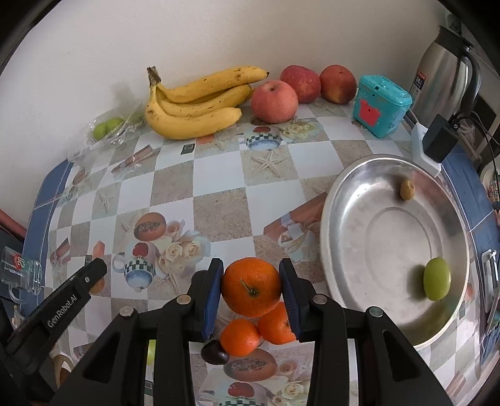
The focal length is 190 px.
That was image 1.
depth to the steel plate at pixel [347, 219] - 197 millimeters.
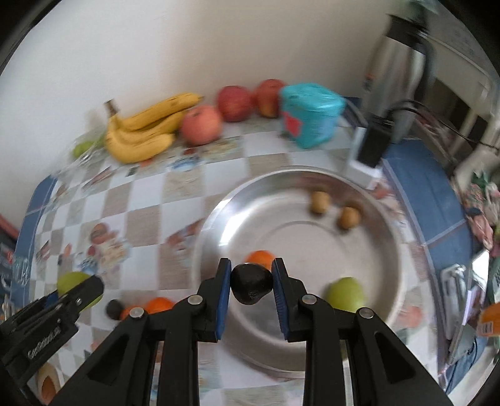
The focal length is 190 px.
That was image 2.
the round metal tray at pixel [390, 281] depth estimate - 160 millimeters.
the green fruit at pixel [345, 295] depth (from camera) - 154 millimeters.
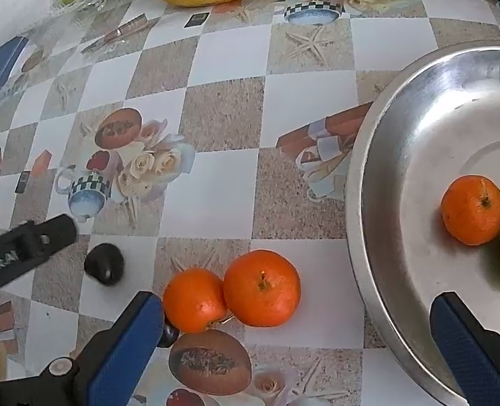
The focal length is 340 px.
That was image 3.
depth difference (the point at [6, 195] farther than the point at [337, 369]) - 146 millimeters.
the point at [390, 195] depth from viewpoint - 177 millimeters.
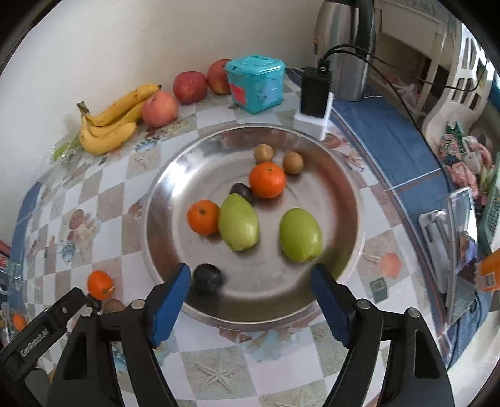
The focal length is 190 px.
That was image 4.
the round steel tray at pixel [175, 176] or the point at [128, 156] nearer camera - The round steel tray at pixel [175, 176].
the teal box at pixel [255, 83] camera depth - 239 millimeters.
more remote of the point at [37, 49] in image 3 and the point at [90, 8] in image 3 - The point at [37, 49] in image 3.
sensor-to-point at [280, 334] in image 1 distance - 133 millimeters.
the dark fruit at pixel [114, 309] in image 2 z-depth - 174 millimeters.
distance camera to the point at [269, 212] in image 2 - 240 millimeters.
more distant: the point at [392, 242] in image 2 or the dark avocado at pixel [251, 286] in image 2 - The point at [392, 242] in image 2.
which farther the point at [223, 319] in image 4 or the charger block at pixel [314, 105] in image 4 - The charger block at pixel [314, 105] in image 4.
